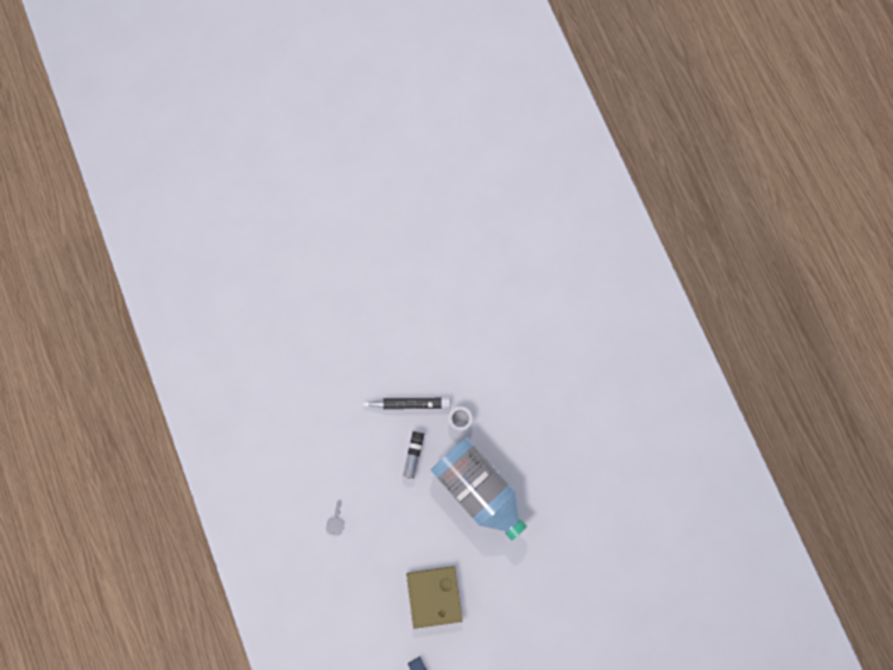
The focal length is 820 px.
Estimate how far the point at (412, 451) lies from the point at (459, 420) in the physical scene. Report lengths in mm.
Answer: 81 millimetres
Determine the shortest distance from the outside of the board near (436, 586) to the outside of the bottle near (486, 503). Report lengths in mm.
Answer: 66 millimetres
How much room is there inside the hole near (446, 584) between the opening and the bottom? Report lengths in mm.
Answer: 6 millimetres
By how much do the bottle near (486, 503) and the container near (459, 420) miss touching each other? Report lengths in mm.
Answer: 11 millimetres
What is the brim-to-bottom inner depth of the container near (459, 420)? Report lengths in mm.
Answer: 22 millimetres
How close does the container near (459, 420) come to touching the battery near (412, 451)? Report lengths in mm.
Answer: 38 millimetres
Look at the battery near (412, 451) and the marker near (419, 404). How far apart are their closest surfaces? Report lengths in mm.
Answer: 31 millimetres
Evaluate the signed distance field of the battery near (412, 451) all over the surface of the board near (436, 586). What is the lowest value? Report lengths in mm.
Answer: 125 millimetres
